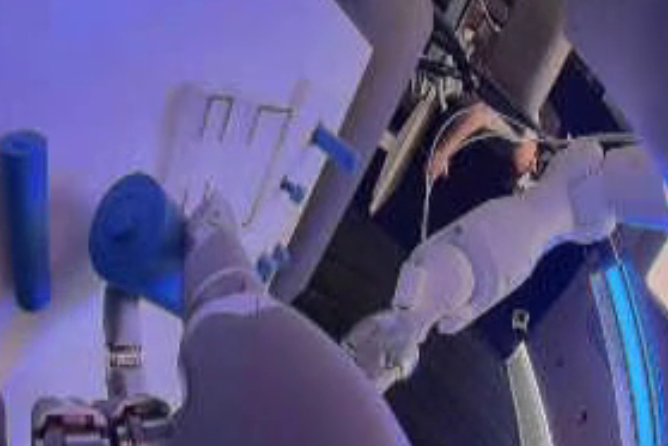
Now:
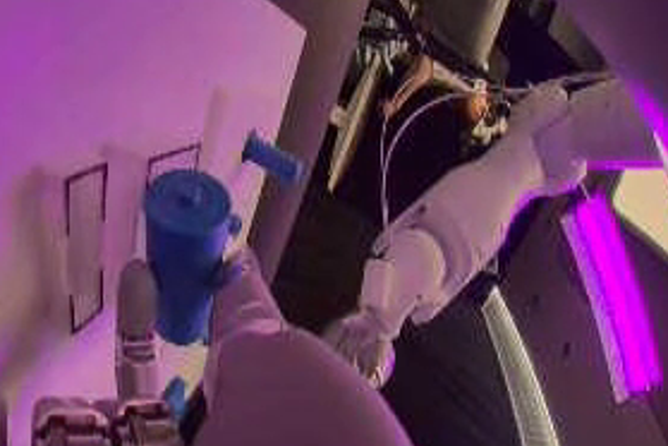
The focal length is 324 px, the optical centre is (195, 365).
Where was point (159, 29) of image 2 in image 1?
[273, 15]
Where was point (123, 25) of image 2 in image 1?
[254, 3]
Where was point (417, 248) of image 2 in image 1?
[450, 262]
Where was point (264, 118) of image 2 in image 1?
[331, 112]
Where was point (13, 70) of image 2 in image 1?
[189, 5]
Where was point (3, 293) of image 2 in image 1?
[141, 164]
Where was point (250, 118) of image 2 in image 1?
[321, 109]
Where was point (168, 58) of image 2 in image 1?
[275, 39]
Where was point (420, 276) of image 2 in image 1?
[450, 289]
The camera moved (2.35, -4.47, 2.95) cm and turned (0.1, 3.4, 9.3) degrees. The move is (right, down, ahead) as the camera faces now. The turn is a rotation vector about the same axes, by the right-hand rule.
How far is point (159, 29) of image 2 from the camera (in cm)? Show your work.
Match in image 1: (273, 15)
Lens distortion: too large to triangulate
Estimated depth ≈ 10.1 cm
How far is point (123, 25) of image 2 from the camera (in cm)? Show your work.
Match in image 1: (254, 3)
Lens distortion: too large to triangulate
Estimated depth ≈ 8.7 cm
